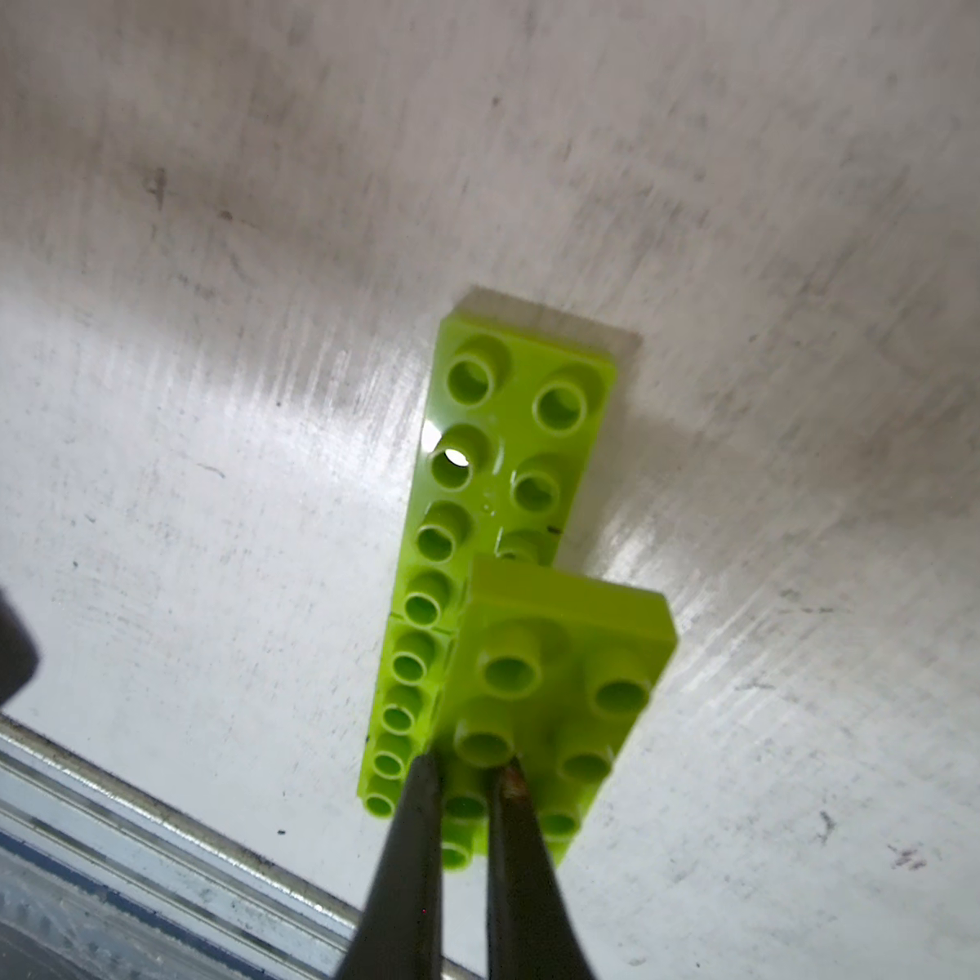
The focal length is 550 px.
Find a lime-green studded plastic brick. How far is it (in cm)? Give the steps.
Location: (564, 644)
Endpoints: (443, 702), (620, 748)
Span in the image = √((620 − 443)² + (748 − 702)²) = 183 px
Physical span ≈ 2.9 cm
Distance = focal length × physical span ÷ span in the image = 550 × 2.9 ÷ 183 = 8.7 cm
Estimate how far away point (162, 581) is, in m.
0.144
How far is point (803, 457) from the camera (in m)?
0.104
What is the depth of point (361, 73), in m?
0.092
